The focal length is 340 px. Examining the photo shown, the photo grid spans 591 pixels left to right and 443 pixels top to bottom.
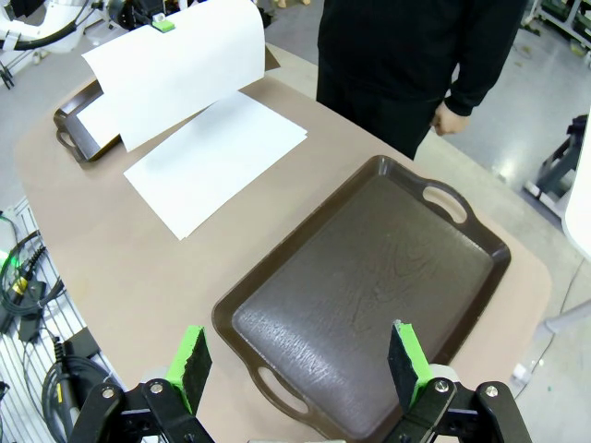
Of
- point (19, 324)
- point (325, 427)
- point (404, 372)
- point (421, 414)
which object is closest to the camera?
point (421, 414)

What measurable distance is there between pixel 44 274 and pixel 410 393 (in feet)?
2.27

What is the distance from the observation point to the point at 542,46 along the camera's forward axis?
190.4cm

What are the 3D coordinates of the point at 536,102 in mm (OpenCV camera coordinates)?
(1593, -831, 1623)

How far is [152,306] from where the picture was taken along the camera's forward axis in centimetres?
42.6

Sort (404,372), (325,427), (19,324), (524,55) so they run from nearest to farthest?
(404,372) < (325,427) < (19,324) < (524,55)

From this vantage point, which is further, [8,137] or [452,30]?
[8,137]

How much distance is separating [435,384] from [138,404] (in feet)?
0.30

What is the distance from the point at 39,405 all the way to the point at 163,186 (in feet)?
1.53

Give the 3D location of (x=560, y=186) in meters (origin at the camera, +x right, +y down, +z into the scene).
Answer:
(1.362, -0.226, 1.278)

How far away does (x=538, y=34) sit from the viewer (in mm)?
1987

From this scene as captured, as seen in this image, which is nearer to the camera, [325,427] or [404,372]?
[404,372]

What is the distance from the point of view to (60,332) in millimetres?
484

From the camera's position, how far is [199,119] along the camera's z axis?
577mm

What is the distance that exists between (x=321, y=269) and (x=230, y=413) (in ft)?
0.72

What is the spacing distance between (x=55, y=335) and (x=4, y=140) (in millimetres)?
2413

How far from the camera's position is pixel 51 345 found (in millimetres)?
474

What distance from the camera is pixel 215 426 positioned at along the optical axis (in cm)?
35.7

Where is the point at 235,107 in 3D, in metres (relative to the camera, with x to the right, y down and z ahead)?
(-0.097, -0.227, 0.581)

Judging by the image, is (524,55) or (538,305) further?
(524,55)

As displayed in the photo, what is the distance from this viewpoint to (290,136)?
0.54 metres

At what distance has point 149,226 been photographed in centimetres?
48.5

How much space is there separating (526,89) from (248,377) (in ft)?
7.76
